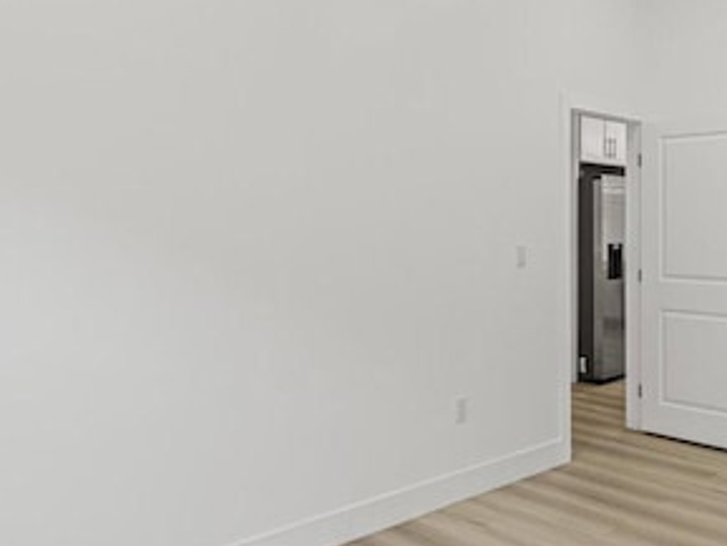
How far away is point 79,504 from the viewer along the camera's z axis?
2932 millimetres

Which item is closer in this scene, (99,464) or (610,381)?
(99,464)

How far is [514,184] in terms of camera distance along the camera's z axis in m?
4.40

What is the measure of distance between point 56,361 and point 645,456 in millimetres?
3374

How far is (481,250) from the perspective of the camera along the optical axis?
13.9ft

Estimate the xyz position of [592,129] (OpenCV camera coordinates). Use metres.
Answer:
(1.89, -1.18, 6.84)

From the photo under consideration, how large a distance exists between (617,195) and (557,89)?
2.53m

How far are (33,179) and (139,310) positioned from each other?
54 cm

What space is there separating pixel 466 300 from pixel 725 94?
2.27 m

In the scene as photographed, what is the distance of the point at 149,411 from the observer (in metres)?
3.08

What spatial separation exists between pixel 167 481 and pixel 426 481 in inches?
52.8

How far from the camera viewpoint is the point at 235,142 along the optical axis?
325cm

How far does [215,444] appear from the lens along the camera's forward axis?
3.25 m

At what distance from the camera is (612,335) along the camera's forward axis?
23.4 ft

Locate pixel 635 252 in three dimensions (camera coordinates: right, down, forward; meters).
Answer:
(1.76, -0.13, 5.39)

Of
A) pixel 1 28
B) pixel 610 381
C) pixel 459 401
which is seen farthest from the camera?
pixel 610 381

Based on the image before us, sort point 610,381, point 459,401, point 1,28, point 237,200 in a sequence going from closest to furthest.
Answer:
point 1,28 < point 237,200 < point 459,401 < point 610,381

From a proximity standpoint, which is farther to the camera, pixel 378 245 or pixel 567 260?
pixel 567 260

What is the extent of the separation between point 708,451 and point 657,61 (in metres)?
2.46

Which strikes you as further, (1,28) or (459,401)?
(459,401)

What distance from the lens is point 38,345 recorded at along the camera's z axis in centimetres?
283

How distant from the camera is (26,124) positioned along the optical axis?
2.77 meters

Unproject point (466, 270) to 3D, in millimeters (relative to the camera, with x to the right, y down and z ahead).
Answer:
(514, -13, 4170)
